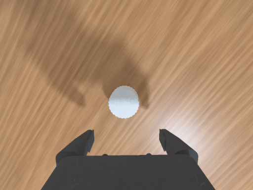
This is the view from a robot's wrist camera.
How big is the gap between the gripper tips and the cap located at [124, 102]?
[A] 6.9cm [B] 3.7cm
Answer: B
